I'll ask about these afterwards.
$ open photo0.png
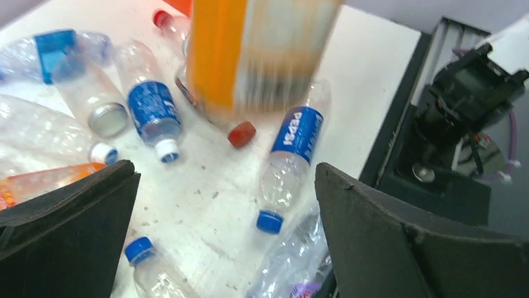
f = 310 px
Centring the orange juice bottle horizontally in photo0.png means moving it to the right.
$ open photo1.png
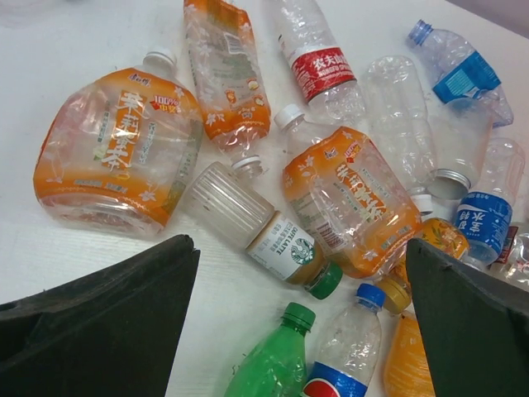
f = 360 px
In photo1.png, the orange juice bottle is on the right.
